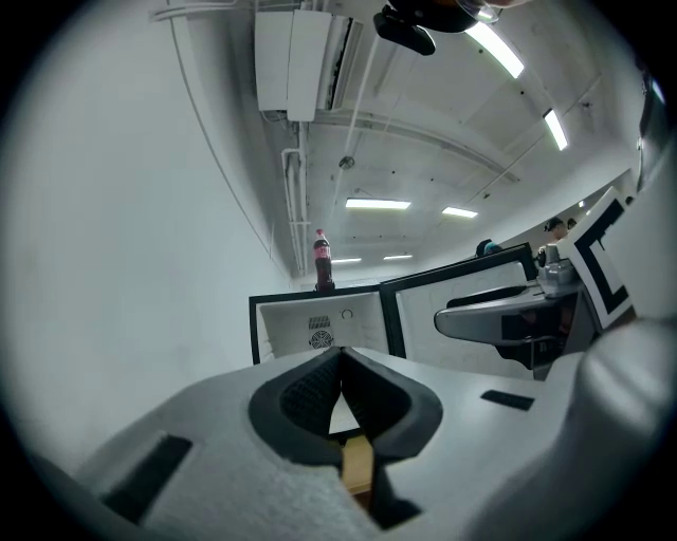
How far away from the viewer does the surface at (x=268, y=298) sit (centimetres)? around 43.6 centimetres
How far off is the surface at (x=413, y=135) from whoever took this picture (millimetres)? around 1873 millimetres
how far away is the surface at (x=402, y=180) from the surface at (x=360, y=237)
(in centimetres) around 263.9 centimetres
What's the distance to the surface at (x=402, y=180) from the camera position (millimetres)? around 3094 millimetres
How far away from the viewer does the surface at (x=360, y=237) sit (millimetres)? around 5518 millimetres
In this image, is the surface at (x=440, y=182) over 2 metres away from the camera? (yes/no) yes
